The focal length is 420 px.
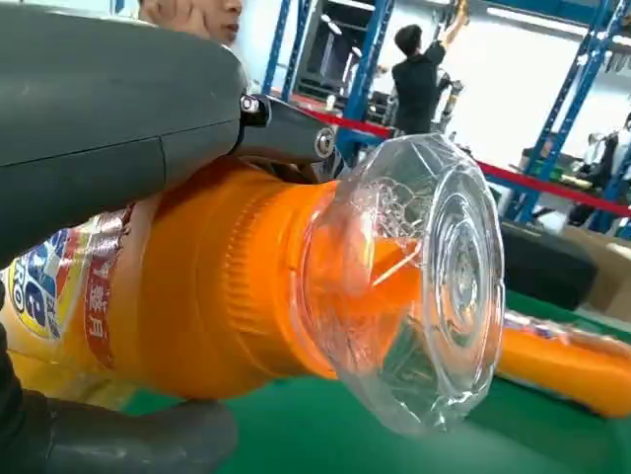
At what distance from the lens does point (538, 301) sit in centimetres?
67.4

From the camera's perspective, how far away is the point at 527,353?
0.42 meters

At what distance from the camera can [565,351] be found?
1.361ft

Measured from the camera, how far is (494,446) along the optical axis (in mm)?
356

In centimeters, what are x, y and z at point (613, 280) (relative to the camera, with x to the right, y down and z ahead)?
(48.9, 7.2, 71.2)

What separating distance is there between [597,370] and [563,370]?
0.101 ft

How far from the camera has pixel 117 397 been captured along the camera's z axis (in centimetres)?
29.5

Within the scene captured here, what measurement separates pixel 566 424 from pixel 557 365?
0.06 m

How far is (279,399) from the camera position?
344 millimetres

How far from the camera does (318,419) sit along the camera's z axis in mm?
335

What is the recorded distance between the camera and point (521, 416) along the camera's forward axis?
408mm

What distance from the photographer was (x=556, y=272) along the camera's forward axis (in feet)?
2.17

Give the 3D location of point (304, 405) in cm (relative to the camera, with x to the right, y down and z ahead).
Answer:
(-1.0, 13.8, 34.5)

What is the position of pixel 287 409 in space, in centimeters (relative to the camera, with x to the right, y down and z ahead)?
(-2.3, 13.7, 33.5)
